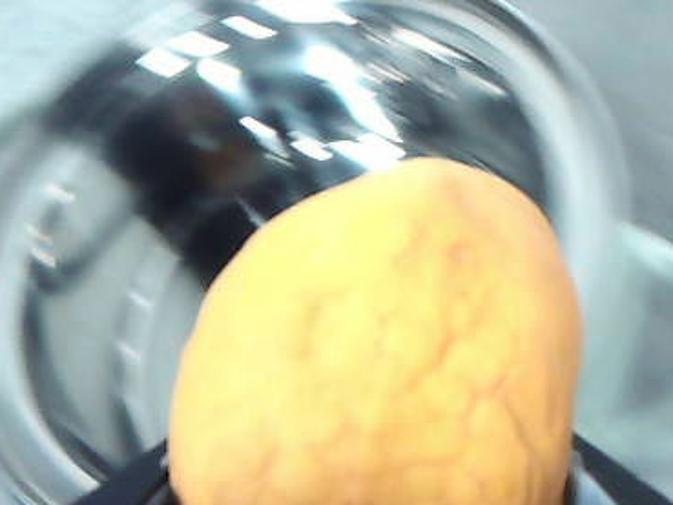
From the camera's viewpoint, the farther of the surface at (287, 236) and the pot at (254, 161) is the pot at (254, 161).
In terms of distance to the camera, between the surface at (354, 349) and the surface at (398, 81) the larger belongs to the surface at (398, 81).
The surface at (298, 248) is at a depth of 100 mm.
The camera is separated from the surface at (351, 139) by 342 mm.
